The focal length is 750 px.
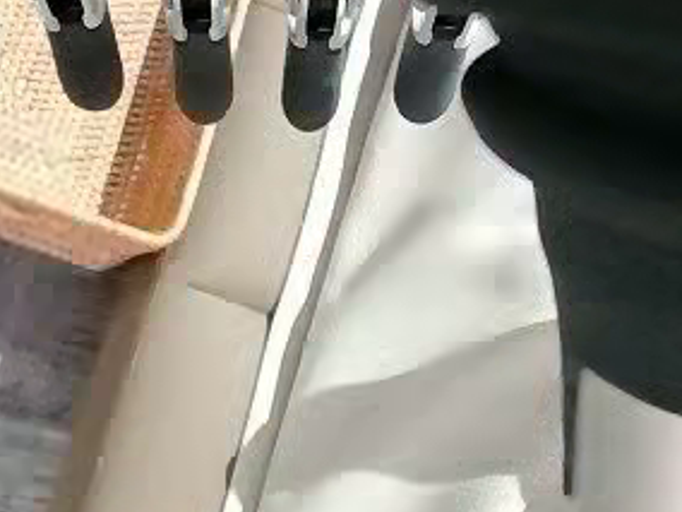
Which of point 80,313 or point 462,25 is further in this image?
point 80,313

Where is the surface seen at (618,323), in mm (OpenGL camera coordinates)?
(24, -6, -69)

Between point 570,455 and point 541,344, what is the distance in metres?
0.32

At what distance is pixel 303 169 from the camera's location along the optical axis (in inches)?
19.65

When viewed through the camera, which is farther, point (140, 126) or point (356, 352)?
point (140, 126)

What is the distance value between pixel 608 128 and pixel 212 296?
418 mm

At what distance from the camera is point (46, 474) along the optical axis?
23.74 inches

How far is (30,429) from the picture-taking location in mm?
599

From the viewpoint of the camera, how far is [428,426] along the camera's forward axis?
39.9 centimetres

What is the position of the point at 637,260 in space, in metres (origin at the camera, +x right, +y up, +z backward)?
(0.024, 0.000, -0.064)

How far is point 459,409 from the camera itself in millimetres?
396

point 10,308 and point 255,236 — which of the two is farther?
point 10,308

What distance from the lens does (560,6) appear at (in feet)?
0.18

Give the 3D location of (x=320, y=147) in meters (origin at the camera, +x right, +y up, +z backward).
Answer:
(-0.015, 0.073, -0.502)

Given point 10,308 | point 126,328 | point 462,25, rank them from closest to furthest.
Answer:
1. point 462,25
2. point 126,328
3. point 10,308

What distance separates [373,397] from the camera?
41.5 centimetres

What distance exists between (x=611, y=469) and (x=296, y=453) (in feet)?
1.21

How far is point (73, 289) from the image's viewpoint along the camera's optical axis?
63.8 cm

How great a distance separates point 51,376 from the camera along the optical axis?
61.6 cm

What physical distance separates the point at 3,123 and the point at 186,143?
141 millimetres

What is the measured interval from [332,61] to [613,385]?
0.380 feet

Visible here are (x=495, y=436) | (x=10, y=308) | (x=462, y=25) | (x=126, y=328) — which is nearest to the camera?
(x=462, y=25)

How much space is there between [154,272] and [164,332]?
0.130 ft
